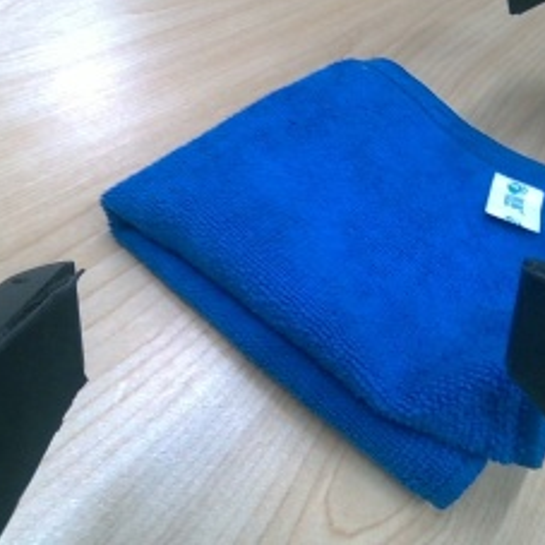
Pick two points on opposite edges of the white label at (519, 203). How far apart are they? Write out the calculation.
Physical size ≈ 1.9 cm
Endpoints: (491, 192), (538, 211)
Size in the image = √((538 − 491)² + (211 − 192)²) = 51 px
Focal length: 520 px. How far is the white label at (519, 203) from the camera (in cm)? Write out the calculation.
Depth = focal length × physical size / size in the image = 520 × 1.9 / 51 = 19.4 cm
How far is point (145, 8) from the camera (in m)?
0.284
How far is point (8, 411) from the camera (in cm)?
7.1
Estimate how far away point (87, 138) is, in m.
0.217
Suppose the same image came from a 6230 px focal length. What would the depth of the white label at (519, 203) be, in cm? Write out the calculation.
Depth = focal length × physical size / size in the image = 6230 × 1.9 / 51 = 232.1 cm
